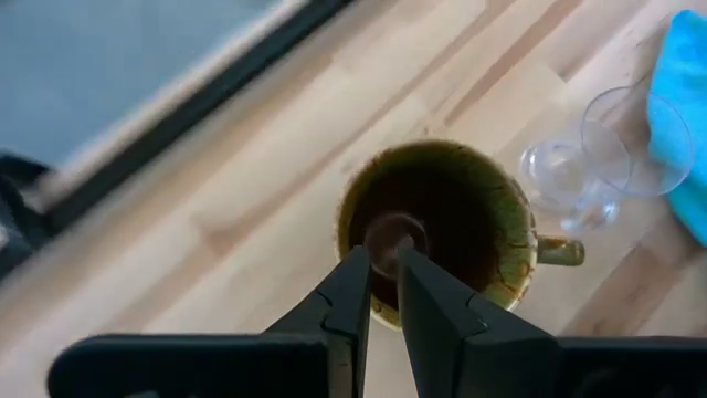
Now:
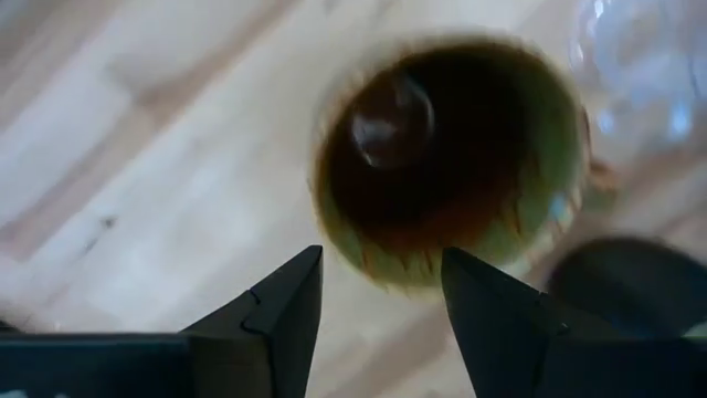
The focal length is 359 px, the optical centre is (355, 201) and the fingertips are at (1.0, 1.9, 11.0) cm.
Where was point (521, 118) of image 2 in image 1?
[485, 204]
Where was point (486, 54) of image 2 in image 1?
[437, 151]
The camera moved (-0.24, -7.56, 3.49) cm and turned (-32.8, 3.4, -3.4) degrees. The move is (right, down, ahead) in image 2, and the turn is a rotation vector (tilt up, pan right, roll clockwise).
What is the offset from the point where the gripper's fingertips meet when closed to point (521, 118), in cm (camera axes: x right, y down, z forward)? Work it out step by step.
Match in image 1: (485, 204)
Lens distortion: small
Without the rotation = (485, 204) rotated by (32.8, -3.4, 3.4) degrees = (487, -14)
Shift in y = -14 - 118 = -132 px
Pixels from centre = -14 - 201 = -215 px
Depth = (focal length * move down - pixels from centre * move ahead) / shift = (359 * (-7.56) - (-215) * 3.49) / (-132) = (-2714.04 - (-750.35)) / (-132) = -1963.69 / (-132) = 14.9 cm
Right of the camera = (x - centre x) * depth / focal length = (521 - 355) * 14.9 / 359 = 6.9 cm
Down from the camera = (y - centre y) * depth / focal length = (118 - 201) * 14.9 / 359 = -3.4 cm
Offset = (right, down, depth) - fingertips = (6.9, -3.4, 14.9) - (1.0, 1.9, 11.0) = (5.9, -5.3, 3.9) cm
If I closed now, would that point be between the fingertips? no
